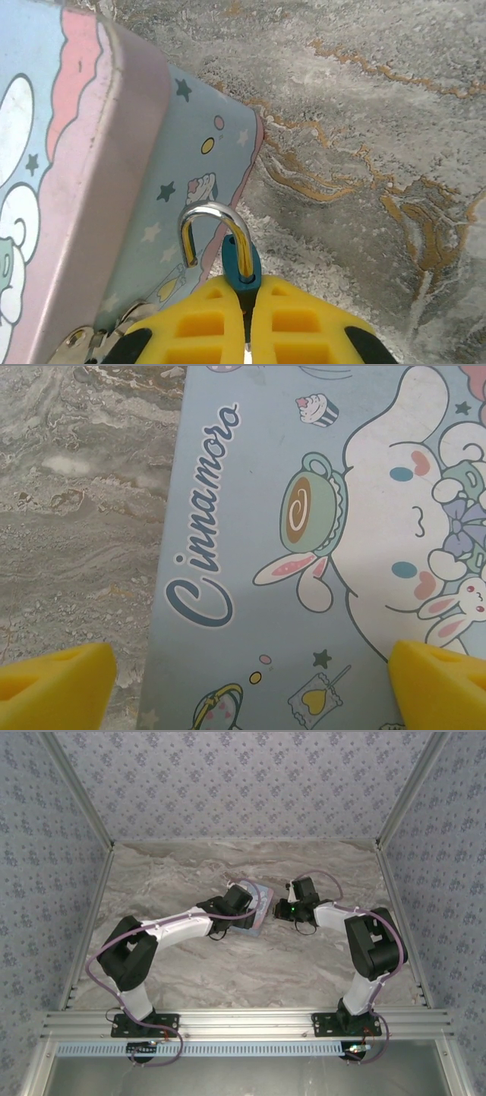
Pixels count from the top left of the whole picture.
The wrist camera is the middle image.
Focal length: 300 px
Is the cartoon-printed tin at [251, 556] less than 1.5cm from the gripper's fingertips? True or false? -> false
